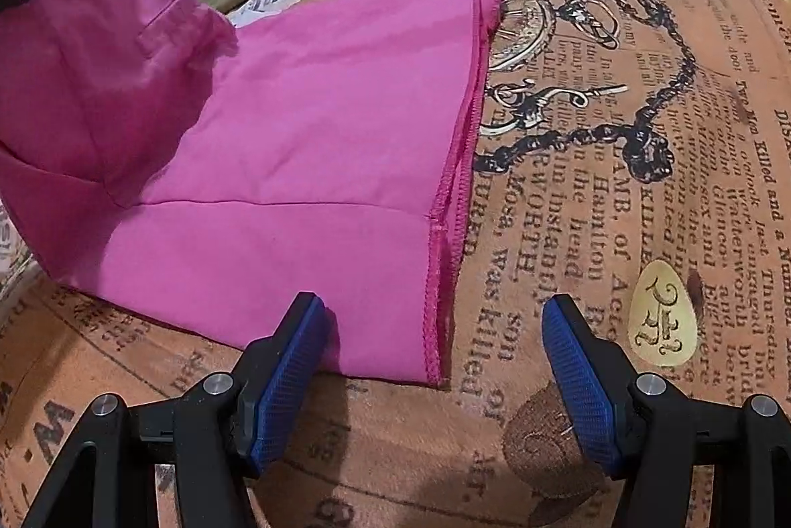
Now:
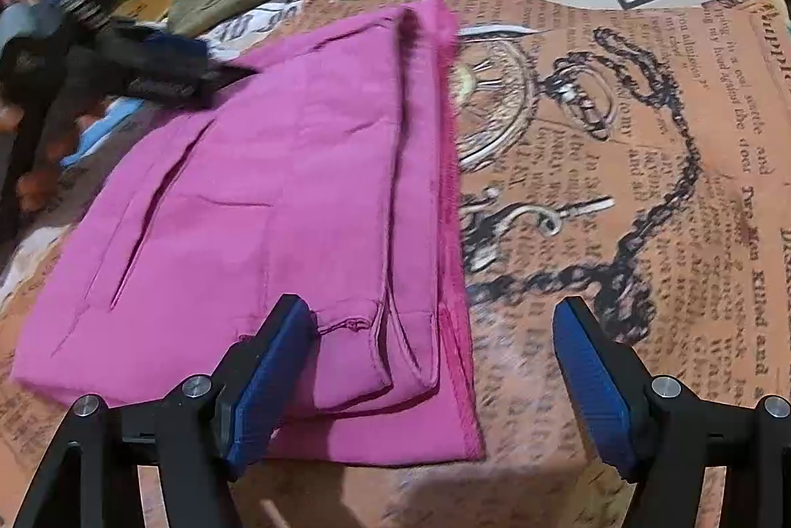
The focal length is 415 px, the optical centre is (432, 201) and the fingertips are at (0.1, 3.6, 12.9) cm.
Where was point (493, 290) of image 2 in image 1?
[543, 141]
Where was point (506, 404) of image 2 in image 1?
[567, 221]
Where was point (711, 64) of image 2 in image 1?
out of view
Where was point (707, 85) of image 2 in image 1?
[695, 9]
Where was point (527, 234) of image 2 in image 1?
[563, 106]
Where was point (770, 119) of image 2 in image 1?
[753, 32]
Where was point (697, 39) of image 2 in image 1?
out of view
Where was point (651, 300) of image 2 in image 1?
[669, 149]
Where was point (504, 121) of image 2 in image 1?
[530, 37]
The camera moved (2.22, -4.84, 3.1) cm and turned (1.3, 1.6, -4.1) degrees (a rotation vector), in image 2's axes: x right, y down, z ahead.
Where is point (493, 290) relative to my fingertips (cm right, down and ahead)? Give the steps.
Same point in image 1: (543, 141)
Lens distortion: small
Corrected for the turn = (543, 141) rotated by (-1.3, -1.6, 4.1) degrees = (534, 159)
Shift in y = 159 - 290 = -131 px
Pixels from centre = 159 - 201 = -42 px
Depth = (focal length · move down - pixels from centre · move ahead) / shift = (415 · (-4.84) - (-42) · 3.1) / (-131) = (-2008.6 - (-130.2)) / (-131) = -1878.4 / (-131) = 14.3 cm
Right of the camera = (x - centre x) · depth / focal length = (493 - 432) · 14.3 / 415 = 2.1 cm
Down from the camera = (y - centre y) · depth / focal length = (290 - 201) · 14.3 / 415 = 3.1 cm
Offset = (right, down, depth) - fingertips = (2.1, 3.1, 14.3) - (0.1, 3.6, 12.9) = (2.0, -0.5, 1.4) cm
Between the fingers? no
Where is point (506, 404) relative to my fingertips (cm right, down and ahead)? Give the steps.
Same point in image 1: (567, 221)
Lens distortion: too large to triangulate
Depth ≈ 11.4 cm
Right of the camera ≈ 2.3 cm
Down from the camera ≈ 6.2 cm
Offset = (right, down, depth) - fingertips = (2.3, 6.2, 11.4) - (0.1, 3.6, 12.9) = (2.2, 2.6, -1.5) cm
Between the fingers? no
